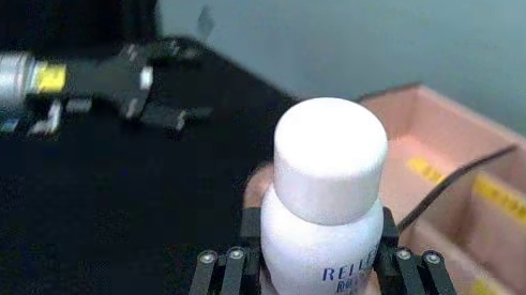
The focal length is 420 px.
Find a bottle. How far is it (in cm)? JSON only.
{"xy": [322, 212], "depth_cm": 12.1}
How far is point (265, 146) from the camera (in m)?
0.547
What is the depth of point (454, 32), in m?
0.443
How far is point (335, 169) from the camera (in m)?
0.114
